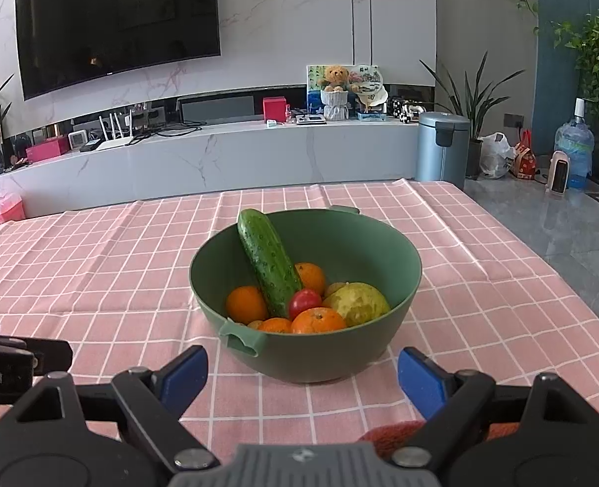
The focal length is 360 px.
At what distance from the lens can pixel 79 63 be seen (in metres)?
1.594

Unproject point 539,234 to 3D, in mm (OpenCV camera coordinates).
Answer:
(1035, -51, 1360)

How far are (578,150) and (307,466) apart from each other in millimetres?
2496

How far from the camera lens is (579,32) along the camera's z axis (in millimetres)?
1681

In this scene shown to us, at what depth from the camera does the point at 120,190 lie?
179.4cm

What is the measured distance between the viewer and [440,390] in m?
0.094

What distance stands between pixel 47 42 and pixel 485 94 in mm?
2580

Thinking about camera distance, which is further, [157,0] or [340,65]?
[340,65]

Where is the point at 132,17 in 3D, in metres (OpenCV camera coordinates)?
(-0.870, -1.193, 1.526)

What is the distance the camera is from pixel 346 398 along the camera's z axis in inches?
10.77

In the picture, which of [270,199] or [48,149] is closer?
[270,199]

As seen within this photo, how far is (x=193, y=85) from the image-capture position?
1838mm

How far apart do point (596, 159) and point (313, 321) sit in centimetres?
272.0

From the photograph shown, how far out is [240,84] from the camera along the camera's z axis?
6.119 ft

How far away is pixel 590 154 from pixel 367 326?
244.6 centimetres

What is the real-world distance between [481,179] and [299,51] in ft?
4.072

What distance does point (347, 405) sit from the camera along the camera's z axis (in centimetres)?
26.8

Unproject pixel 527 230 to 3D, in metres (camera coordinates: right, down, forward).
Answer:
(0.987, -0.067, 1.389)

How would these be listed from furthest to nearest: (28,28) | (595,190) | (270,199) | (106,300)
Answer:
(595,190) → (28,28) → (270,199) → (106,300)

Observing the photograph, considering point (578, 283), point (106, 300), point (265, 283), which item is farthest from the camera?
point (578, 283)

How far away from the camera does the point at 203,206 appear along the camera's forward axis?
2.071 feet

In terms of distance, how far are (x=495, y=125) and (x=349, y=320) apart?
2.320 metres
